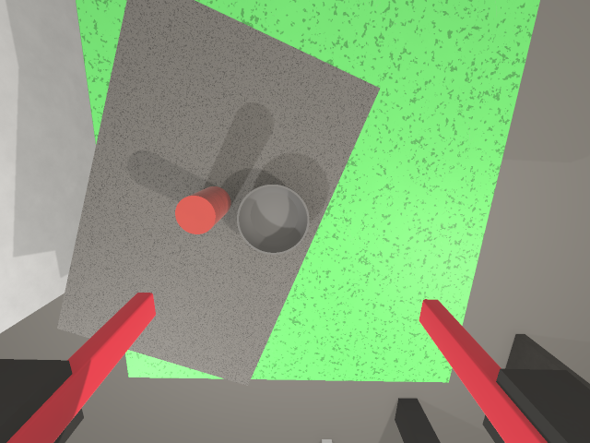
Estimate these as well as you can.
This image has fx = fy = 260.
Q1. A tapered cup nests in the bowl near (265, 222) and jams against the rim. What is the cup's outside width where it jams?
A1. 3.8 inches

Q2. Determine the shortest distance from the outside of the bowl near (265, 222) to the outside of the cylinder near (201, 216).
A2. 0.6 inches

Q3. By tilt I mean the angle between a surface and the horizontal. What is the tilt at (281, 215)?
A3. 0°

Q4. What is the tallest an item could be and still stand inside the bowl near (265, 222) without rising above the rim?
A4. 1.1 inches

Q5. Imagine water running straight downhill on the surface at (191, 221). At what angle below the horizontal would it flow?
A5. 0°

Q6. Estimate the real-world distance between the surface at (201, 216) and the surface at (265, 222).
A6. 4.3 inches

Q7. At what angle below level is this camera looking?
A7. 75°

